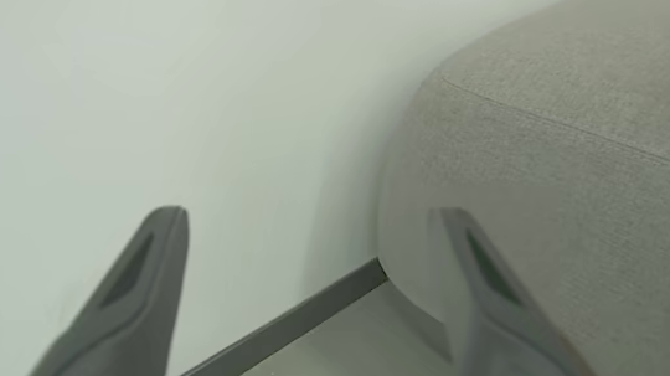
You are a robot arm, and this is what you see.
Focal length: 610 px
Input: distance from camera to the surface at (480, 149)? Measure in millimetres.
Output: 483
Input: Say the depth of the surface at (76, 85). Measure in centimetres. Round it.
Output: 40
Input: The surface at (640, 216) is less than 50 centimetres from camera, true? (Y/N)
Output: Y
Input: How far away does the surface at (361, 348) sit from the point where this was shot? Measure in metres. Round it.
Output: 0.68
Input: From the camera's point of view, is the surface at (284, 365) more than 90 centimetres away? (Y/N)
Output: N
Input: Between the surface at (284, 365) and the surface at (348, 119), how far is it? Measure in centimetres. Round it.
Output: 27
